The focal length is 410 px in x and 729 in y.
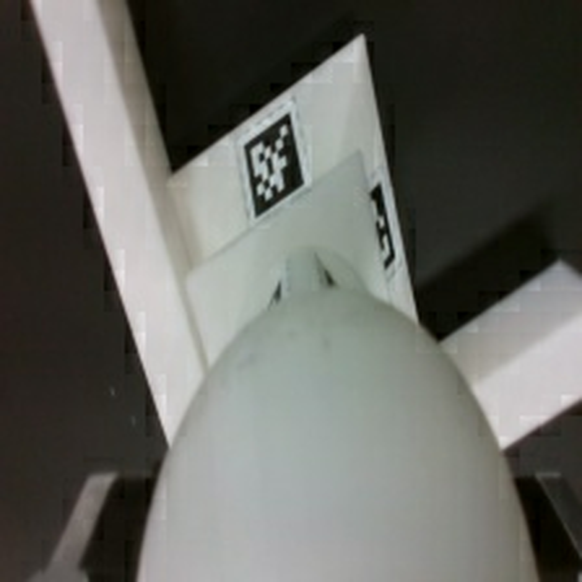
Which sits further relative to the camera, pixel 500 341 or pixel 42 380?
pixel 42 380

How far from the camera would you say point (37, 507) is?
0.676 feet

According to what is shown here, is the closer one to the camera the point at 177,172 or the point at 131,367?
the point at 177,172

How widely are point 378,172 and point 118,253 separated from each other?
103mm

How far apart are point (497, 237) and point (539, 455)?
0.068 metres

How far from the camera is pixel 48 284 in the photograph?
0.188m

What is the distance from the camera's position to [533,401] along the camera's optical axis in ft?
0.549

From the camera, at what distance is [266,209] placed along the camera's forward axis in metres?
0.159

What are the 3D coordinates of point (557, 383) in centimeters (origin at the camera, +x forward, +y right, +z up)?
(16.6, 10.6, -2.2)

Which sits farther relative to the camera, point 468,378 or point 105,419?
point 105,419

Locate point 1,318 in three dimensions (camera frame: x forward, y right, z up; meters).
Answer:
(0.190, -0.136, -0.008)

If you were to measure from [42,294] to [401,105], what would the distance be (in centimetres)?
16.8

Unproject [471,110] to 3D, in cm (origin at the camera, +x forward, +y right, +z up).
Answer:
(17.8, 7.6, 4.3)

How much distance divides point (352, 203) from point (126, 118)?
84mm

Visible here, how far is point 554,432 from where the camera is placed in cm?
20.2

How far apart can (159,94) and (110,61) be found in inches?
1.26

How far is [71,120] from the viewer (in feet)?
0.480

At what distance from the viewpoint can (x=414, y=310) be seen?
0.182m

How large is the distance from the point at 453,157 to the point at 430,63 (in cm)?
2.5

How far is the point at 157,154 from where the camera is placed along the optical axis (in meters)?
0.166

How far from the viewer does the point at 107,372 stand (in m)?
0.195
